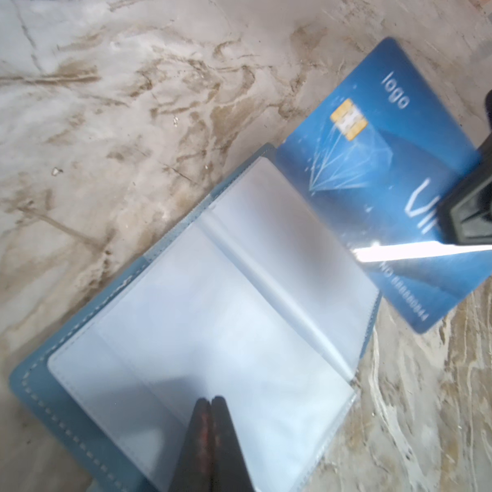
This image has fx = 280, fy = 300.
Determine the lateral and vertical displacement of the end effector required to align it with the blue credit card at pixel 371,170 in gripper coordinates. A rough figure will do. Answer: 6 cm to the right / 7 cm up.
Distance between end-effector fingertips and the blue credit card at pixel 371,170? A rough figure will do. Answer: 10 cm.
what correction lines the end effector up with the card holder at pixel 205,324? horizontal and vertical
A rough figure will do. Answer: 0 cm to the left / 2 cm up.
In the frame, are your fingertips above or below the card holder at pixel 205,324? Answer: Below.
